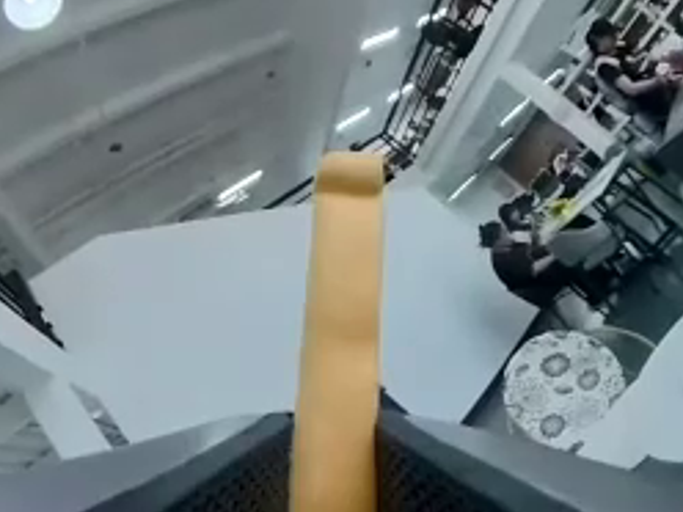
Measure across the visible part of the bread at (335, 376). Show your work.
Actual size ≈ 2.1 cm
Edges: (297, 376), (377, 377)
Size in pixels = √((377 - 297)² + (377 - 376)²) = 80 px
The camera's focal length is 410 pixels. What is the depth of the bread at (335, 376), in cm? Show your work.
Depth = focal length × actual size / size in pixels = 410 × 2.1 / 80 = 10.8 cm
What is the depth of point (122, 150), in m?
5.523
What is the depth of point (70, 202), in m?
5.399
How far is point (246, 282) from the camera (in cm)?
347.4
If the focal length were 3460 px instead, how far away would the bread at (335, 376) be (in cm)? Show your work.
Depth = focal length × actual size / size in pixels = 3460 × 2.1 / 80 = 90.8 cm
